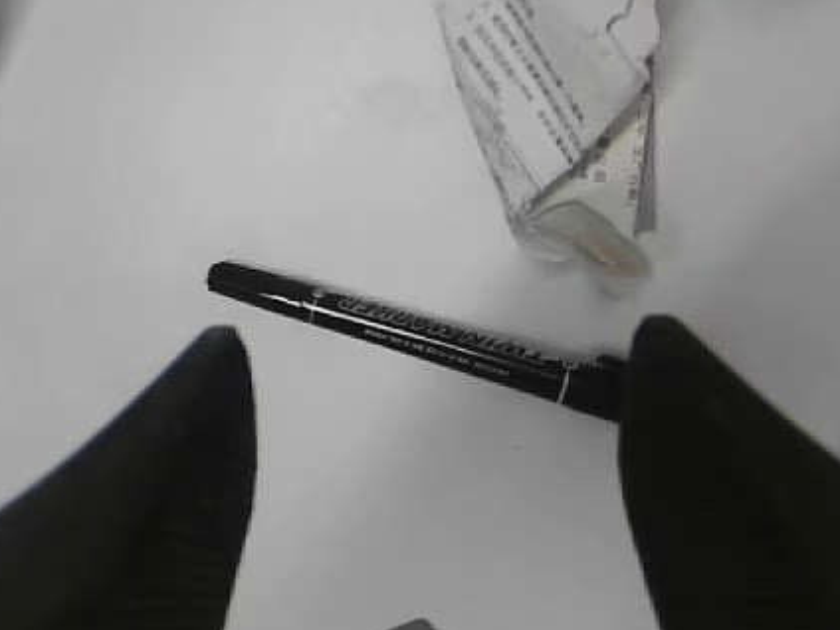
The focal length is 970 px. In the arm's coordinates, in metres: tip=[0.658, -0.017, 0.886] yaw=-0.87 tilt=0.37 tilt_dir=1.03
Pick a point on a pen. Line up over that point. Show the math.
Pen: at (409, 329)
Where the gripper would land: (490, 259)
Gap right in the image ≈ -0.019 m
Gap up in the image ≈ -0.017 m
Image right, in the arm's axes = (cos(yaw), sin(yaw)) = (cos(-0.87), sin(-0.87)) = (0.645, -0.764)
Image up, in the arm's axes = (-sin(yaw), cos(yaw)) = (0.764, 0.645)
Move = gap right · image right + gap up · image up = -0.019 · (0.645, -0.764) + (-0.017) · (0.764, 0.645) = (-0.025, 0.004) m
New position = tip + move = (0.658, -0.017) + (-0.025, 0.004) = (0.633, -0.013) m
Distance to move = √((-0.025)² + 0.004²) = 0.025 m
Lined up before moving (within 0.02 m)? 0.025 ≥ 0.02, so no
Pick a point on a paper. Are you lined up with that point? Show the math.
Paper: at (565, 92)
Where the gripper would land: (490, 259)
Gap right in the image ≈ 0.017 m
Gap up in the image ≈ 0.040 m
Image right, in the arm's axes = (cos(yaw), sin(yaw)) = (cos(-0.87), sin(-0.87)) = (0.645, -0.764)
Image up, in the arm's axes = (-sin(yaw), cos(yaw)) = (0.764, 0.645)
Move = gap right · image right + gap up · image up = 0.017 · (0.645, -0.764) + 0.040 · (0.764, 0.645) = (0.042, 0.013) m
New position = tip + move = (0.658, -0.017) + (0.042, 0.013) = (0.700, -0.004) m
Distance to move = √(0.042² + 0.013²) = 0.044 m
Lined up (within 0.02 m)? 0.044 ≥ 0.02, so no
